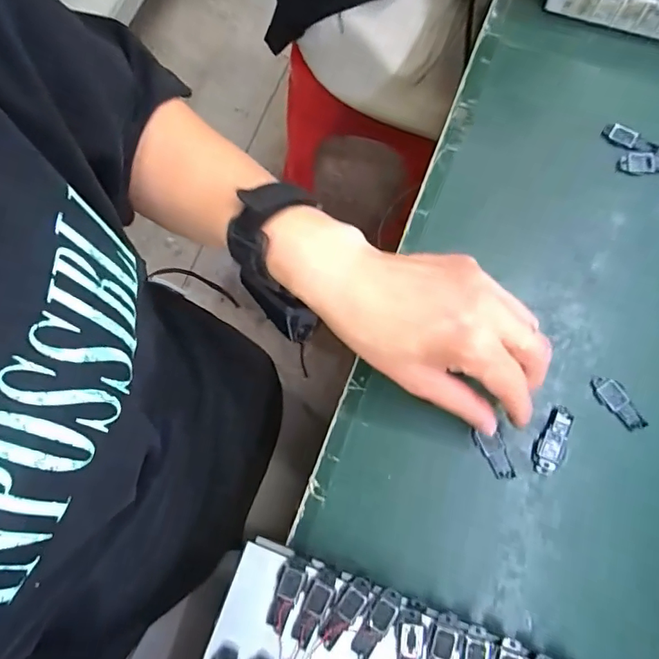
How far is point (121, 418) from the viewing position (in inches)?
9.60

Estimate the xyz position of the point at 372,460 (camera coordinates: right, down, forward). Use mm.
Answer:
(28, 84, 313)

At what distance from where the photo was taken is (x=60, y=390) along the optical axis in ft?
0.687

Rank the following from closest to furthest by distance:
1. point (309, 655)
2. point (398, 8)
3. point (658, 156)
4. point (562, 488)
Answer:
point (309, 655)
point (562, 488)
point (658, 156)
point (398, 8)

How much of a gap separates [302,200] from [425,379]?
0.127 m

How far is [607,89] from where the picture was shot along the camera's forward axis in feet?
1.211

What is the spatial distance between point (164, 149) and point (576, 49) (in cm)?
32.6

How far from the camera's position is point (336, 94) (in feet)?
2.294

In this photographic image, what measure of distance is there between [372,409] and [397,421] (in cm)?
1.8

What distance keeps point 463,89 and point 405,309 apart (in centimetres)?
22.5

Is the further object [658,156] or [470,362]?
[658,156]

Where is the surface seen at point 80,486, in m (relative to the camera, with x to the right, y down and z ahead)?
(-0.120, 0.076, 0.233)

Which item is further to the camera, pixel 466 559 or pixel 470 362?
pixel 466 559

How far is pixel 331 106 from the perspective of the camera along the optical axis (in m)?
0.775

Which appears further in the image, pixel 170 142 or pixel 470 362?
pixel 170 142

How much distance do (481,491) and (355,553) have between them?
3.44 inches

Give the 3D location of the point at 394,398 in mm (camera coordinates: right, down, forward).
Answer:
(44, 46, 326)

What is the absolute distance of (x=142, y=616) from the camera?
378 mm

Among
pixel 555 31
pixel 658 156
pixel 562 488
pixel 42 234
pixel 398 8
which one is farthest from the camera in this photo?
pixel 398 8

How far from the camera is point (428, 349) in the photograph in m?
0.246

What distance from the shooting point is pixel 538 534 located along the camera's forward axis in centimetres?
29.8

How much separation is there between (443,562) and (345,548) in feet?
0.194

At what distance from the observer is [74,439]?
22.1 centimetres
